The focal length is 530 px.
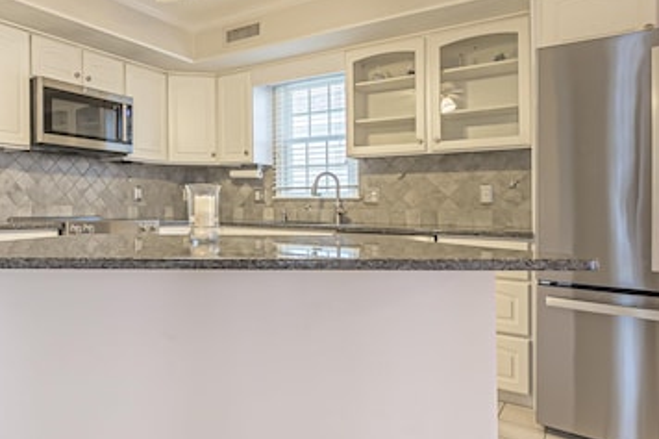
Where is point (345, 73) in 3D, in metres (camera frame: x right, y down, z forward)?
(0.09, -1.05, 3.79)

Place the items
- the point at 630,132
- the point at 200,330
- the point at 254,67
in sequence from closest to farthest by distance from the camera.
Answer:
1. the point at 200,330
2. the point at 630,132
3. the point at 254,67

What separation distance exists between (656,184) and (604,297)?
1.67ft

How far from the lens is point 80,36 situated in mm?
3291

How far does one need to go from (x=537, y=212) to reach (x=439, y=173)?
3.74 feet

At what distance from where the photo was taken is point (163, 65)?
161 inches

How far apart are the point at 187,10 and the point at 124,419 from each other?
307 centimetres

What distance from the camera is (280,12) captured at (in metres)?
3.69

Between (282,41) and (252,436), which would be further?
(282,41)

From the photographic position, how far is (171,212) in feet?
15.1

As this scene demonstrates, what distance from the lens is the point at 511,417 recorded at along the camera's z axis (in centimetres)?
283

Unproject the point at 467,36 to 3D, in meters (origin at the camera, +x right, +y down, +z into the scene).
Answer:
(0.81, -1.12, 3.32)

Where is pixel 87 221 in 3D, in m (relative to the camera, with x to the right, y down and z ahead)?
(-1.57, 0.01, 3.24)

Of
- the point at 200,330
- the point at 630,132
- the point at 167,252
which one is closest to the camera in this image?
the point at 167,252

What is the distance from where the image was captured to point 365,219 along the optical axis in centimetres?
400

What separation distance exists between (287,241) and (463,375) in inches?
26.6

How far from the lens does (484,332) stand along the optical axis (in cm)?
171

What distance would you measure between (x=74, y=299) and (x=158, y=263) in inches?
20.3

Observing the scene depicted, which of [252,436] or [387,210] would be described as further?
[387,210]

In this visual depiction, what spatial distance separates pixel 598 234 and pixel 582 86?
642 mm

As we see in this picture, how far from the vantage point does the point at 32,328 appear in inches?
60.8

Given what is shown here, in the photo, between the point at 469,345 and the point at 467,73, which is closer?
the point at 469,345

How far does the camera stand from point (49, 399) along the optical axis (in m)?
1.57
